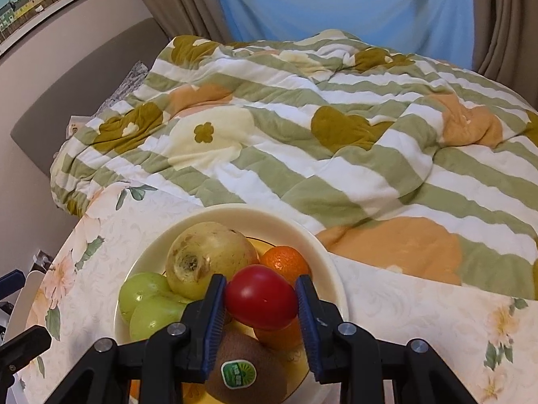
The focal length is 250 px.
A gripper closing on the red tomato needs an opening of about 3.3 centimetres.
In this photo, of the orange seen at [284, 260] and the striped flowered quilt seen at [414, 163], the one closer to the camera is the orange.
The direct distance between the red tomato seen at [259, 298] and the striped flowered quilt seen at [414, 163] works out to 43.8 centimetres.
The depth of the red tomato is 9.9 centimetres.
